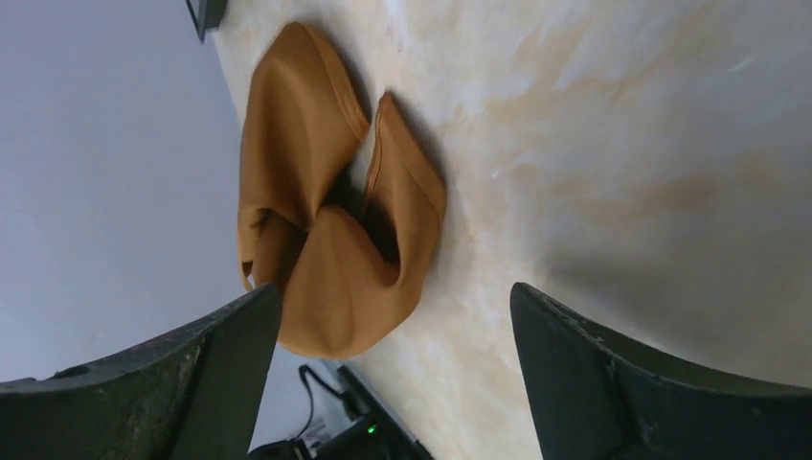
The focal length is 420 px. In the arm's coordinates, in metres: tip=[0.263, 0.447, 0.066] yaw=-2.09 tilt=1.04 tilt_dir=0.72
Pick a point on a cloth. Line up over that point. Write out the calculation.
Cloth: pixel (345, 264)
Spot straight below the gripper: (488, 251)
Error right in the image ≈ -0.071 m
Error up in the image ≈ -0.039 m
Image right, in the arm's axes = (cos(yaw), sin(yaw)) = (cos(-2.09), sin(-2.09)) = (-0.496, -0.868)
Image up, in the arm's axes = (-sin(yaw), cos(yaw)) = (0.868, -0.496)
Move = error right × image right + error up × image up = -0.071 × (-0.496, -0.868) + (-0.039) × (0.868, -0.496) = (0.001, 0.081) m
New position = tip + move = (0.263, 0.447) + (0.001, 0.081) = (0.264, 0.528) m
Distance to move = √(0.001² + 0.081²) = 0.081 m
Lined up already (within 0.02 m)? 0.081 ≥ 0.02, so no
